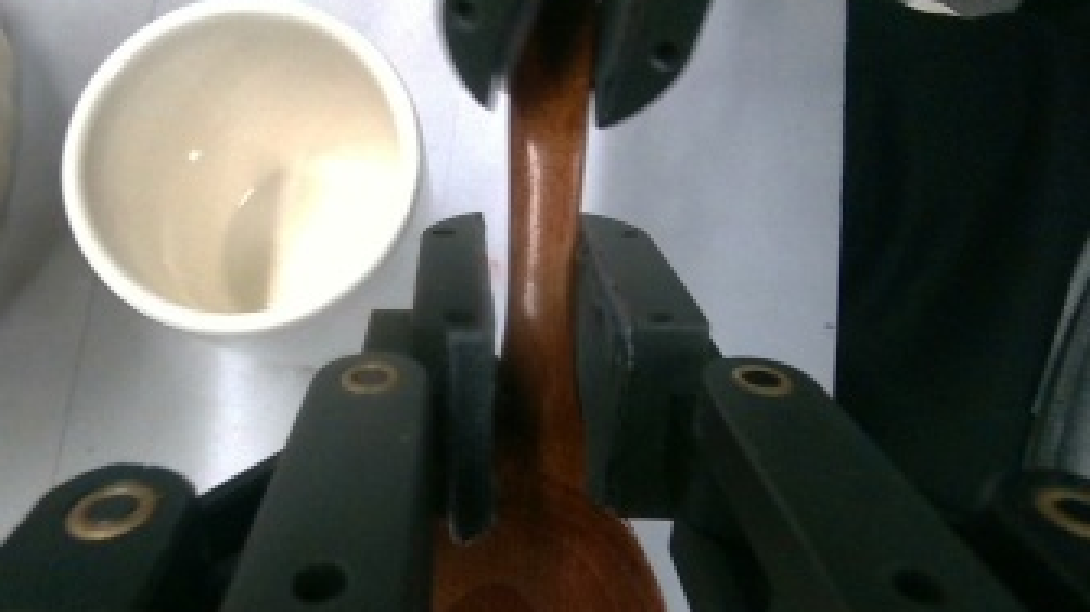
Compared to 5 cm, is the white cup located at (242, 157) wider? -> Yes
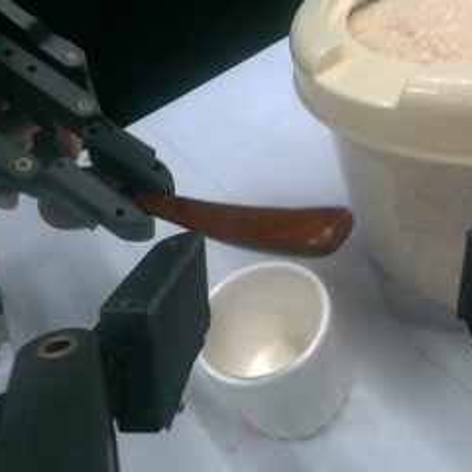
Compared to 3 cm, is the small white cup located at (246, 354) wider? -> Yes
